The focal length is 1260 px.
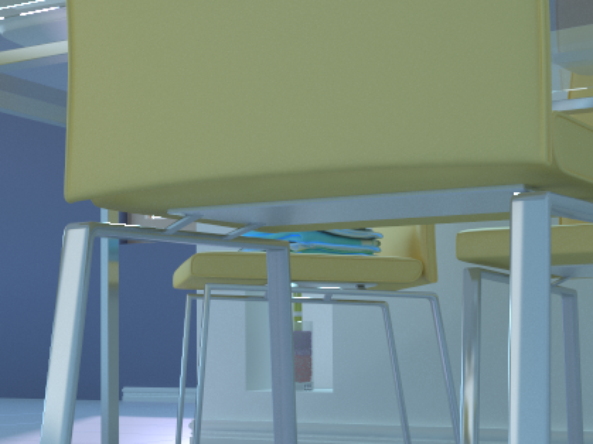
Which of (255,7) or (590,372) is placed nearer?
(255,7)

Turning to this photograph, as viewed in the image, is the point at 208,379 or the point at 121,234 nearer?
the point at 121,234

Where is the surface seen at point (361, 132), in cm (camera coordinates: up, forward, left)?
(6, 83, -4)

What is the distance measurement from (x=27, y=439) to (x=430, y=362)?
1.07m

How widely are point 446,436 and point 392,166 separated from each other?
6.07ft

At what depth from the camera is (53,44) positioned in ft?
4.46

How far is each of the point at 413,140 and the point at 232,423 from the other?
2081 millimetres

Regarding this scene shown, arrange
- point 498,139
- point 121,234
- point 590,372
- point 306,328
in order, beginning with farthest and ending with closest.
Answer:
1. point 306,328
2. point 590,372
3. point 121,234
4. point 498,139

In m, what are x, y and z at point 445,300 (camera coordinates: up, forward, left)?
(-0.16, 2.64, -0.30)

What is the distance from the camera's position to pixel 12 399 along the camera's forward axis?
5740mm

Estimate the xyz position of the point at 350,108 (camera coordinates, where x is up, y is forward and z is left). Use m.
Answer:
(0.07, 0.83, -0.03)

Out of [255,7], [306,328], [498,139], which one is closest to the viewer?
[498,139]

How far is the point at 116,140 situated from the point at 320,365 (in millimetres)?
2275

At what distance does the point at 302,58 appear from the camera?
0.85 meters

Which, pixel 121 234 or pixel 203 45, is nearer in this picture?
pixel 203 45

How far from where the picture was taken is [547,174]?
2.78 feet

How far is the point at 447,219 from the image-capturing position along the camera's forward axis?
1.19m

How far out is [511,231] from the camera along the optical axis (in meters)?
0.80

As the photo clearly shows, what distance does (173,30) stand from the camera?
0.90 meters

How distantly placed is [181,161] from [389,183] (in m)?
0.14

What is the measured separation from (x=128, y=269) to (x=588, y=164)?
4.86 meters

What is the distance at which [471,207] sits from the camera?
1.02m

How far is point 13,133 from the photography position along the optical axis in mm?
6022
